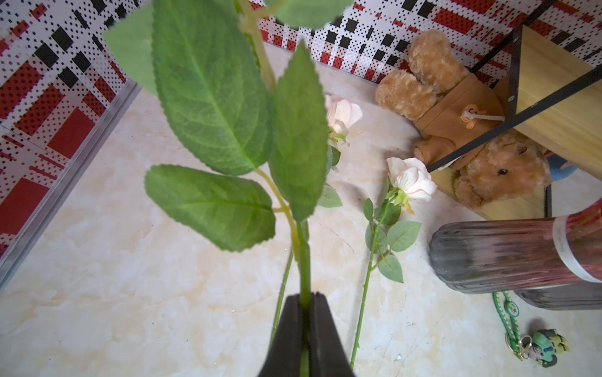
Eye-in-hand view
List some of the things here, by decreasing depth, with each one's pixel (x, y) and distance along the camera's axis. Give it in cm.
brown teddy bear: [449, 106]; 36.3 cm
white artificial rose: [342, 114]; 35.7 cm
white artificial rose: [410, 176]; 33.9 cm
green keychain: [543, 347]; 33.2 cm
glass vase: [483, 257]; 28.0 cm

